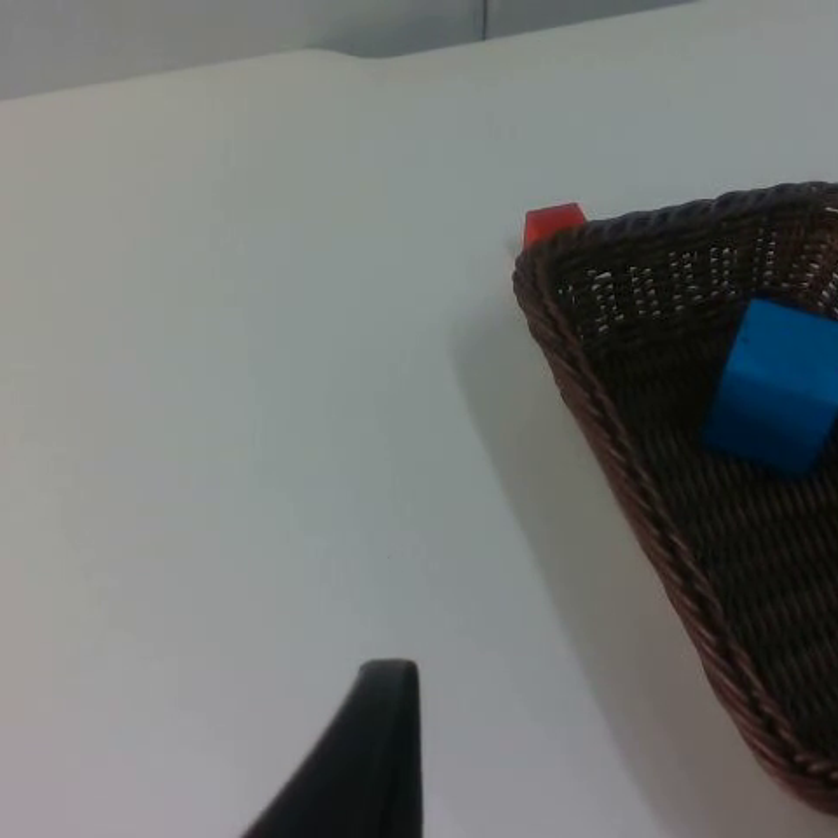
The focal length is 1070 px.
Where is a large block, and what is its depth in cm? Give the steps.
Pixel: (779, 386)
Edge pixels: (757, 463), (810, 313)
Size in pixels = √((810 - 757)² + (463 - 313)²) = 159 px
Physical size ≈ 7.0 cm
Distance = focal length × physical size / size in pixels = 1070 × 7.0 / 159 = 47.1 cm
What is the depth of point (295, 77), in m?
0.722
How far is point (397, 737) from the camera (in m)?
0.126
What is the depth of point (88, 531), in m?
0.478
